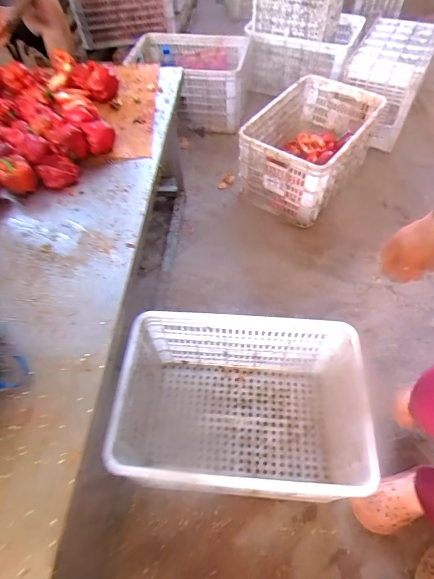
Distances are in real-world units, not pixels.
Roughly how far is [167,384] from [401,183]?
1412 millimetres

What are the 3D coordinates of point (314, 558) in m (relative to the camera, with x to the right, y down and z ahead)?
(0.230, 0.634, 0.841)

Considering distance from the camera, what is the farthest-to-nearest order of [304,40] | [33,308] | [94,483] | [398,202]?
1. [304,40]
2. [398,202]
3. [94,483]
4. [33,308]

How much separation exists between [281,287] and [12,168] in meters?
0.91

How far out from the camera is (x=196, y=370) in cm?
109.1

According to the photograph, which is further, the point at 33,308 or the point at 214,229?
the point at 214,229

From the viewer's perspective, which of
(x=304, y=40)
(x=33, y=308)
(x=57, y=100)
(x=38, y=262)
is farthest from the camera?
(x=304, y=40)

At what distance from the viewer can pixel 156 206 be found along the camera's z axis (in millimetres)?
1486

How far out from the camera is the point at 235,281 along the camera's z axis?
1.30 m

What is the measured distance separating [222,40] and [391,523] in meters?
2.21

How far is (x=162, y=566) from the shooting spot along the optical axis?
2.709ft

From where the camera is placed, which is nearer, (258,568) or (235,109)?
(258,568)

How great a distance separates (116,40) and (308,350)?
7.327 ft

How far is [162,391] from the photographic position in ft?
3.46

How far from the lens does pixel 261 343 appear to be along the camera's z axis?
0.96 meters

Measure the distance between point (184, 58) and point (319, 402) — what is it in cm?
187.6

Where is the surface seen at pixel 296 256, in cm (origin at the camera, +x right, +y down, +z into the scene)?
(30.6, -12.7, 136.9)

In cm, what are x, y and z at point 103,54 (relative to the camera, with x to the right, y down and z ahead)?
(-71.6, -147.7, 224.3)

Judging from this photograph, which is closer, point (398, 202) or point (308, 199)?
point (308, 199)

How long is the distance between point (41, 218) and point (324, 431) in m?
0.95

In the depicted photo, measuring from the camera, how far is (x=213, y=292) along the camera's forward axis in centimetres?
127.0

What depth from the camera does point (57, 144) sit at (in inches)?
40.20

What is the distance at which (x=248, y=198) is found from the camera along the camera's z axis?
1.47 metres
